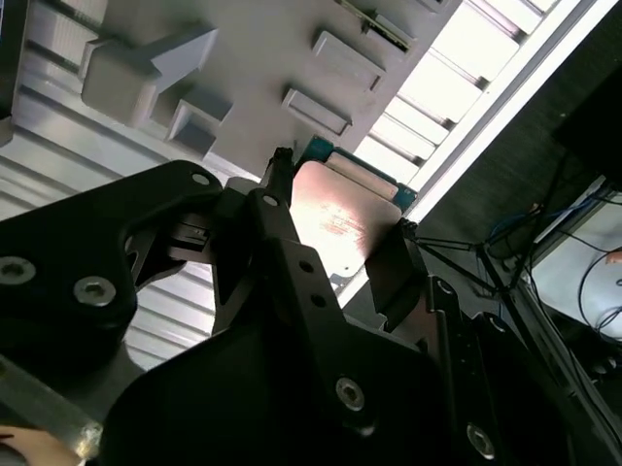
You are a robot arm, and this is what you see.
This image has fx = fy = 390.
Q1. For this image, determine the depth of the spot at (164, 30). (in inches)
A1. 11.3

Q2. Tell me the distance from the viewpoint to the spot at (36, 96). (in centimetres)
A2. 32.5

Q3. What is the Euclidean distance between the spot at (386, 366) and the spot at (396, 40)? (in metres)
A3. 0.247

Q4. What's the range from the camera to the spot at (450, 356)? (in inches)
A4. 3.3

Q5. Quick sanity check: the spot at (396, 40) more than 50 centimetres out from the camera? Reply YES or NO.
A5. NO

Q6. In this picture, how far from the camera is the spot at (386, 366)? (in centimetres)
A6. 7.9

